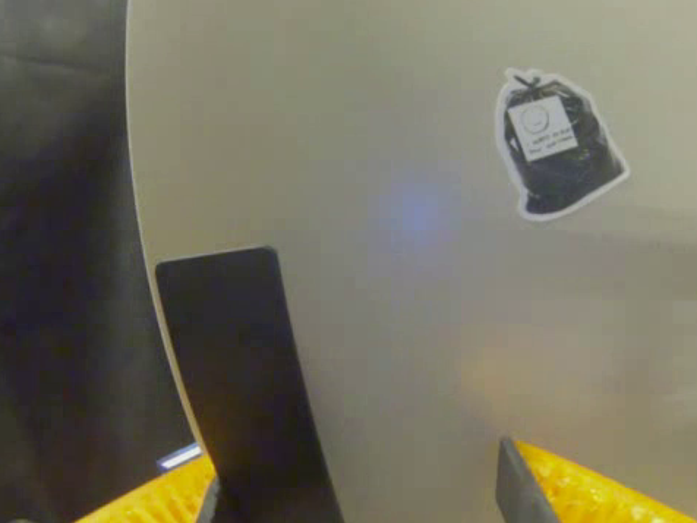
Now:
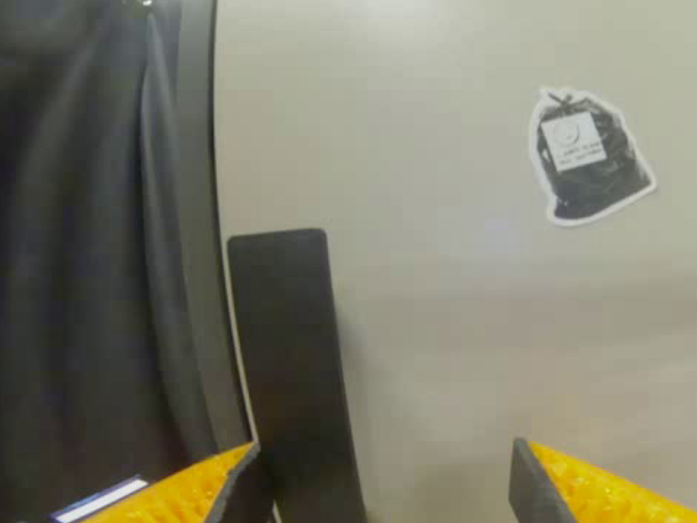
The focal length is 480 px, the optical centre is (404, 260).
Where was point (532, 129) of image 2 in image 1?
[498, 115]
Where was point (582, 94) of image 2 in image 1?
[550, 76]
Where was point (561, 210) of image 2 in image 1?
[533, 204]
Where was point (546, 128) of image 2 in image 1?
[514, 114]
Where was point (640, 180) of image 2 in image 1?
[613, 169]
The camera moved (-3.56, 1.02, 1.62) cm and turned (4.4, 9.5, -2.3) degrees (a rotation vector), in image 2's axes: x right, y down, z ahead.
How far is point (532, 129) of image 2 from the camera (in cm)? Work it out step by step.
Match in image 1: (498, 115)
Lens distortion: too large to triangulate
Estimated depth ≈ 15.1 cm
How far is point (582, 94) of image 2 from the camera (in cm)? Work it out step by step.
Match in image 1: (550, 76)
Lens distortion: too large to triangulate
Estimated depth ≈ 15.0 cm
